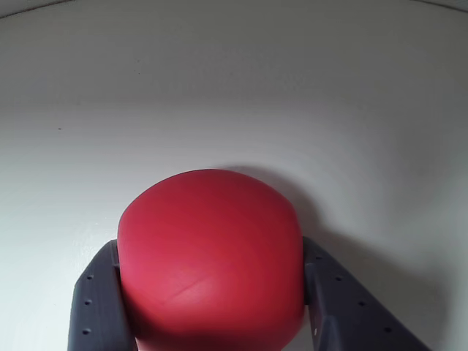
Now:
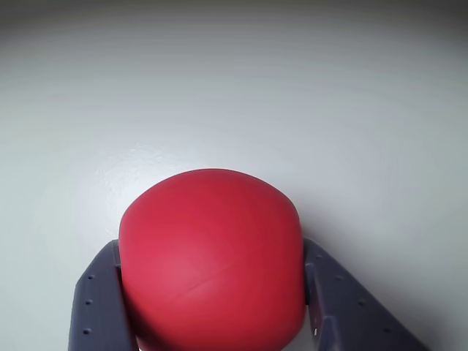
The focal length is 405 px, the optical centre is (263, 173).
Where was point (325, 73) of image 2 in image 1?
[365, 188]
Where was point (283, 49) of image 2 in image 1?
[306, 150]
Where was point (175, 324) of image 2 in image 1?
moved
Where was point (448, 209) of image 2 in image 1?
out of view
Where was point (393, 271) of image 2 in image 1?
out of view
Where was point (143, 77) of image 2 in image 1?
[108, 189]
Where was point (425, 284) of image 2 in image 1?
out of view
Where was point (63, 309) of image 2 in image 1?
out of view
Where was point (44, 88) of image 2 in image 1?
out of view
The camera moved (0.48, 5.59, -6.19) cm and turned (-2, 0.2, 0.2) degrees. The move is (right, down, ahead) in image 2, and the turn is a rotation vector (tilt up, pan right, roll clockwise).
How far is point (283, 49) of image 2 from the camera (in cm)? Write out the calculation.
In image 1: (306, 150)
Lens distortion: too large to triangulate
Depth ≈ 21.9 cm
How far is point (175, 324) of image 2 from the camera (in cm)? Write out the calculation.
In image 1: it moved, so can't triangulate
Depth ≈ 10.3 cm
